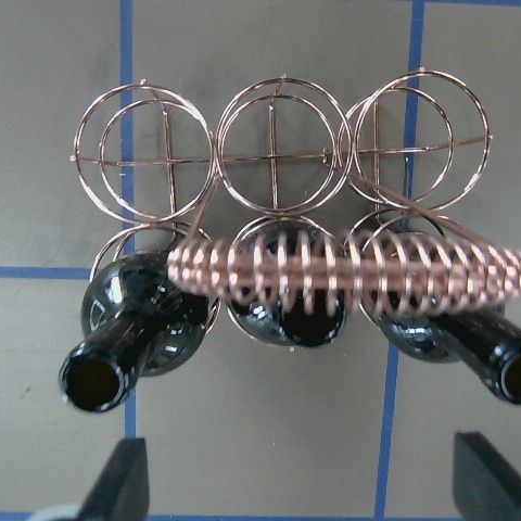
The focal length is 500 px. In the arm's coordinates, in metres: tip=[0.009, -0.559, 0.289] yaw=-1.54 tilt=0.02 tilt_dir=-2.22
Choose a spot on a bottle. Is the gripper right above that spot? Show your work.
Bottle: at (142, 326)
Going straight down, the gripper lands at: (269, 292)
Offset right in the picture: about -0.063 m
Offset up in the picture: about 0.023 m, after correcting for the viewing angle (in raw pixels, the point is below the landing spot)
Picture right, in the arm's axes = (cos(yaw), sin(yaw)) = (cos(-1.54), sin(-1.54)) = (0.031, -1.000)
Picture up, in the arm's axes = (-sin(yaw), cos(yaw)) = (1.000, 0.031)
Move = offset right * picture right + offset up * picture up = -0.063 * (0.031, -1.000) + 0.023 * (1.000, 0.031) = (0.021, 0.064) m
Goal = tip + move = (0.009, -0.559) + (0.021, 0.064) = (0.030, -0.495) m
Distance to move = sqrt(0.021^2 + 0.064^2) = 0.067 m
Lined up (within 0.02 m)? 0.067 >= 0.02, so no
